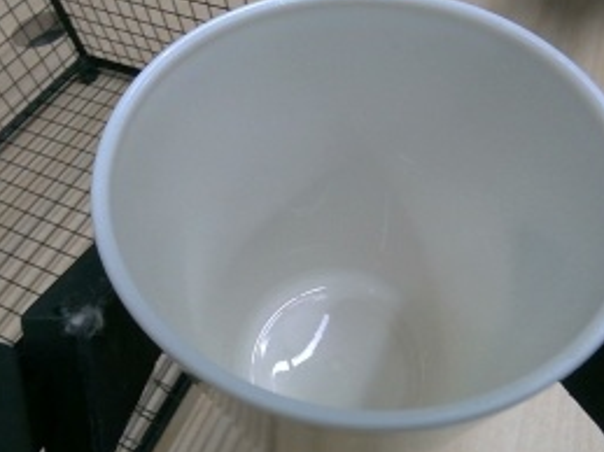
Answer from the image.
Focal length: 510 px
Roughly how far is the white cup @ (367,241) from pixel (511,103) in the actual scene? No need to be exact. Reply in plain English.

The segment joining the white cup @ (367,241) and pixel (511,103) has a length of 0.06 meters.

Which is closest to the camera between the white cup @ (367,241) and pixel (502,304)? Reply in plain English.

Of the white cup @ (367,241) and pixel (502,304), the shallower in depth is pixel (502,304).

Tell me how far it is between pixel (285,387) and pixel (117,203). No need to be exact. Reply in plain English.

Between pixel (285,387) and pixel (117,203), the distance is 0.09 meters.

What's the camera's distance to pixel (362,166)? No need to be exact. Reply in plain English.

The estimated depth of pixel (362,166) from the camera is 0.10 meters.

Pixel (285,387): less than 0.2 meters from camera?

yep

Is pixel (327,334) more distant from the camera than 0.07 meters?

yep

